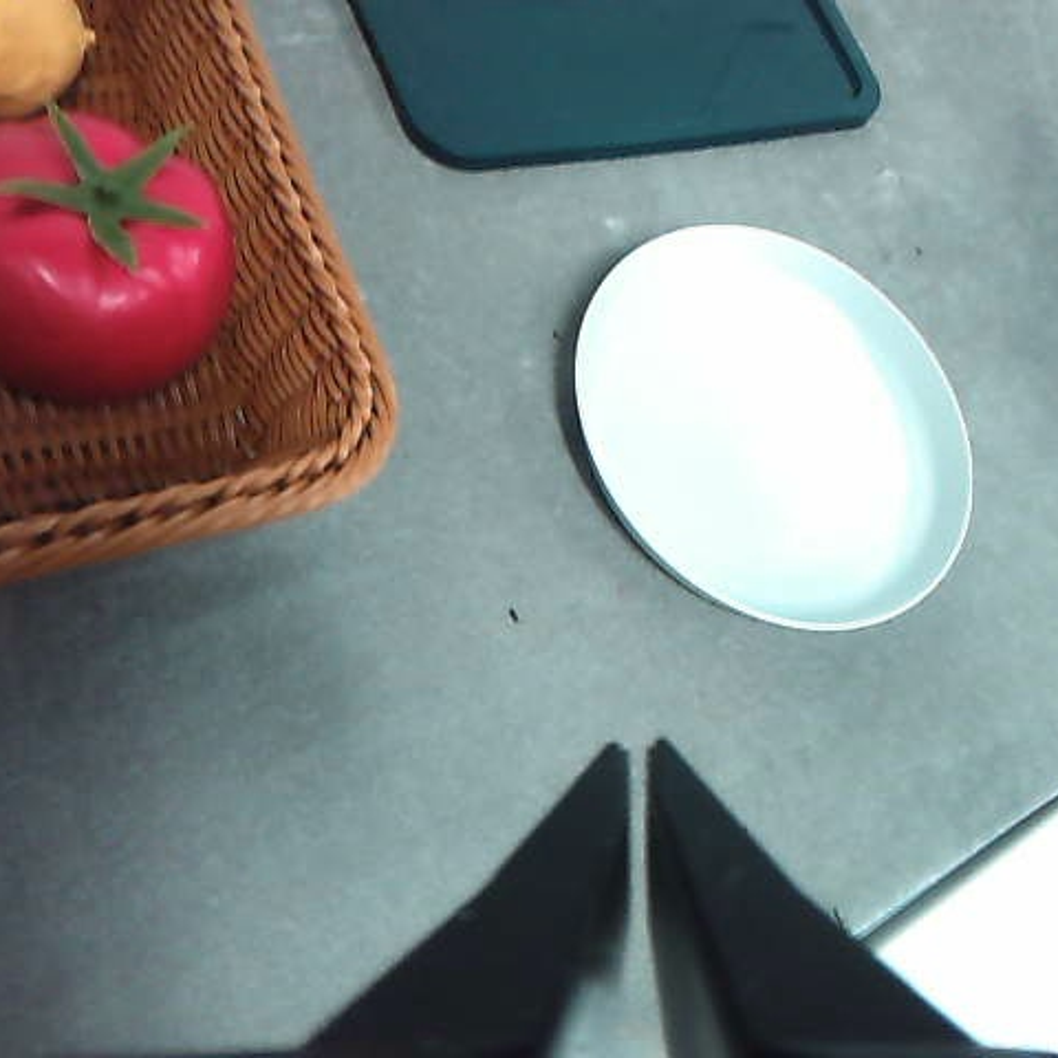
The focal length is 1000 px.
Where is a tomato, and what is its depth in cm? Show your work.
Position in the image: (78, 258)
Edge pixels: (76, 115), (76, 400)
Size in the image = 400 - 115 = 285 px
Real size ≈ 7.8 cm
Depth = focal length × real size / size in the image = 1000 × 7.8 / 285 = 27.4 cm
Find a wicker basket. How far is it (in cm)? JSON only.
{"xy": [34, 486], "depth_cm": 30.2}
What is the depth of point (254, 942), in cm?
29.0
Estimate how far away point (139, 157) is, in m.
0.28
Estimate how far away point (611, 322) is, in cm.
41.0
